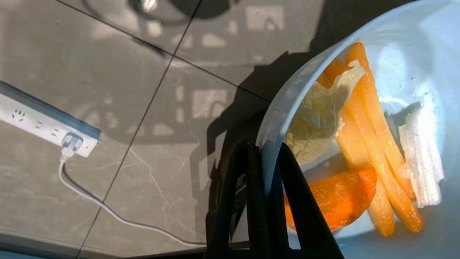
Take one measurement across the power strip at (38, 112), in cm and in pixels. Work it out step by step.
Actual size ≈ 6.2 cm
Endpoints: (29, 132), (43, 101)
Size in pixels = √((43 − 29)² + (132 − 101)²) = 34 px
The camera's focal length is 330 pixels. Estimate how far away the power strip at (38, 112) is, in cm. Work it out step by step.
Distance = focal length × actual size / size in pixels = 330 × 6.2 / 34 = 60.2 cm
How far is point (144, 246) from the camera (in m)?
0.935
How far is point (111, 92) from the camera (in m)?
0.619
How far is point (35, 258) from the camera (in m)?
0.885
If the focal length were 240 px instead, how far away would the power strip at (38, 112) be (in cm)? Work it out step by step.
Distance = focal length × actual size / size in pixels = 240 × 6.2 / 34 = 43.8 cm
